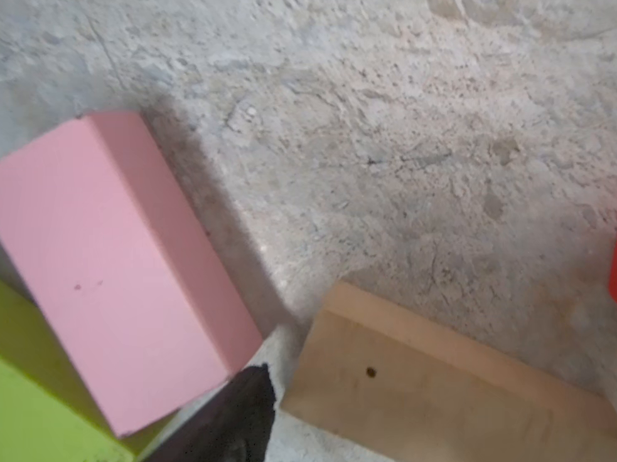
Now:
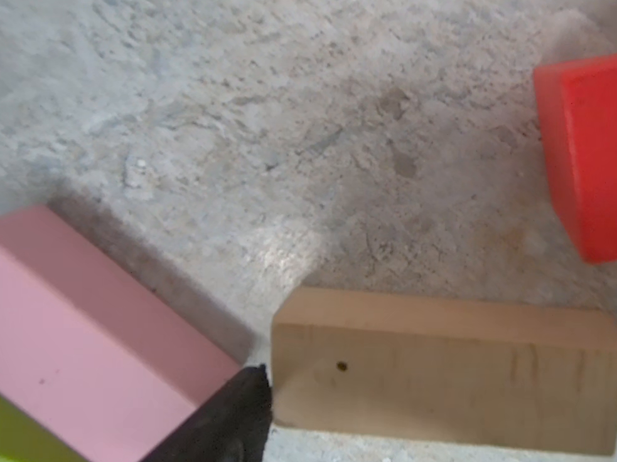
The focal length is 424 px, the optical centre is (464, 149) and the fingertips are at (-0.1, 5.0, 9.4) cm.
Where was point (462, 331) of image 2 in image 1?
[493, 378]
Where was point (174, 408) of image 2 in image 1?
[204, 362]
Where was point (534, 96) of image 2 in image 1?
out of view
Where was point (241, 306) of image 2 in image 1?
[288, 279]
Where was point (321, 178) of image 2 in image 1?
[414, 189]
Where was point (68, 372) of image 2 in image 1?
[110, 288]
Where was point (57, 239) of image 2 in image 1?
[145, 152]
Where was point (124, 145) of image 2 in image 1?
[242, 89]
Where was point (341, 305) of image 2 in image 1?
[386, 314]
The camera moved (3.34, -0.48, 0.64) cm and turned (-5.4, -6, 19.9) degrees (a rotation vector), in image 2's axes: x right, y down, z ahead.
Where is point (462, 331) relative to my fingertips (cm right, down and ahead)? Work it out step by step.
Match in image 1: (493, 378)
Lens distortion: small
Without the rotation = (493, 378) rotated by (5.4, 6, -19.9) degrees = (603, 304)
Shift in x = 603 - 462 = 141 px
Pixels from centre = 603 - 464 = 139 px
Depth = (focal length × move right - pixels from centre × move ahead) / shift = (424 × 3.34 - 139 × 0.64) / 141 = (1416.16 - 88.96) / 141 = 1327.2 / 141 = 9.4 cm
Right of the camera ≈ 0.0 cm
Down from the camera ≈ 3.8 cm
From the fingertips = (right, down, depth) - fingertips = (0.0, 3.8, 9.4) - (-0.1, 5.0, 9.4) = (0.1, -1.2, 0.0) cm
Would closing now pinch that exact spot? maybe
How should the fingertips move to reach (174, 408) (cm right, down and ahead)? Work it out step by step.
Match in image 1: (204, 362)
Lens distortion: small
Without the rotation = (204, 362) rotated by (5.4, 6, -19.9) degrees = (343, 367)
Shift in x = 343 - 174 = 169 px
Pixels from centre = 343 - 464 = -121 px
Depth = (focal length × move right - pixels from centre × move ahead) / shift = (424 × 3.34 - (-121) × 0.64) / 169 = (1416.16 - (-77.44)) / 169 = 1493.6 / 169 = 8.8 cm
Right of the camera ≈ -6.0 cm
Down from the camera ≈ 5.1 cm
From the fingertips = (right, down, depth) - fingertips = (-6.0, 5.1, 8.8) - (-0.1, 5.0, 9.4) = (-5.9, 0.1, -0.6) cm
Would closing now pinch that exact spot? no
